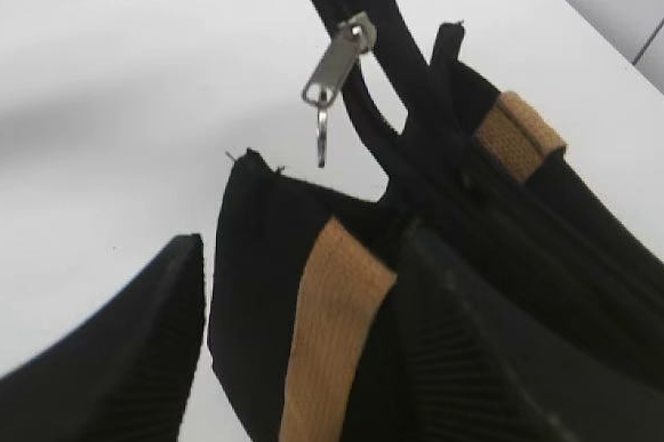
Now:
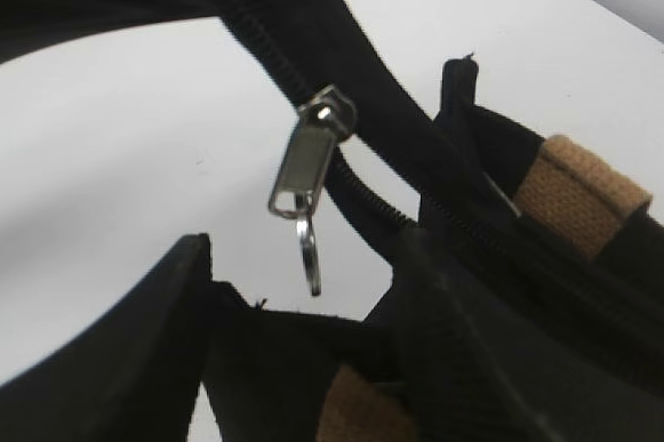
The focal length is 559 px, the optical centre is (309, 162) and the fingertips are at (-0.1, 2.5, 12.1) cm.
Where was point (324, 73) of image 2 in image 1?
[359, 5]
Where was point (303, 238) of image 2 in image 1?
[321, 123]
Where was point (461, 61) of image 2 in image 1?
[453, 25]
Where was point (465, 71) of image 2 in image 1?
[454, 33]
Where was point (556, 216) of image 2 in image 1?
[498, 153]
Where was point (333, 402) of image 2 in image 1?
[322, 240]
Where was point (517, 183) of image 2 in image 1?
[475, 125]
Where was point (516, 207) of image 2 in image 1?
[472, 141]
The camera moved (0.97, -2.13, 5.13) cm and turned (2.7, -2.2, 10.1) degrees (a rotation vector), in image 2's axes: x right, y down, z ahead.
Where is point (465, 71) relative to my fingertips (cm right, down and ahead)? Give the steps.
Match in image 1: (454, 33)
Lens distortion: small
Without the rotation = (454, 33) rotated by (-2.7, 2.2, -10.1) degrees = (453, 34)
Disparity in y = 34 − 71 = -37 px
Pixels from centre = 34 − 162 = -128 px
Depth = (focal length × move down − pixels from centre × move ahead) / disparity = (559 × (-2.13) − (-128) × 5.13) / (-37) = (-1190.67 − (-656.64)) / (-37) = -534.03 / (-37) = 14.4 cm
Right of the camera = (x − centre x) × depth / focal length = (465 − 309) × 14.4 / 559 = 4.0 cm
Down from the camera = (y − centre y) × depth / focal length = (71 − 162) × 14.4 / 559 = -2.3 cm
Offset = (right, down, depth) − fingertips = (4.0, -2.3, 14.4) − (-0.1, 2.5, 12.1) = (4.1, -4.8, 2.3) cm
Between the fingers? no
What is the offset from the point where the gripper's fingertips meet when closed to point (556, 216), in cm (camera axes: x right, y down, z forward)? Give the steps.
Match in image 1: (498, 153)
Lens distortion: small
Without the rotation = (498, 153) rotated by (-2.7, 2.2, -10.1) degrees = (520, 144)
Disparity in y = 144 − 216 = -72 px
Pixels from centre = 144 − 162 = -18 px
Depth = (focal length × move down − pixels from centre × move ahead) / disparity = (559 × (-2.13) − (-18) × 5.13) / (-72) = (-1190.67 − (-92.34)) / (-72) = -1098.33 / (-72) = 15.3 cm
Right of the camera = (x − centre x) × depth / focal length = (556 − 309) × 15.3 / 559 = 6.8 cm
Down from the camera = (y − centre y) × depth / focal length = (216 − 162) × 15.3 / 559 = 1.5 cm
Offset = (right, down, depth) − fingertips = (6.8, 1.5, 15.3) − (-0.1, 2.5, 12.1) = (6.9, -1.0, 3.2) cm
Between the fingers? no
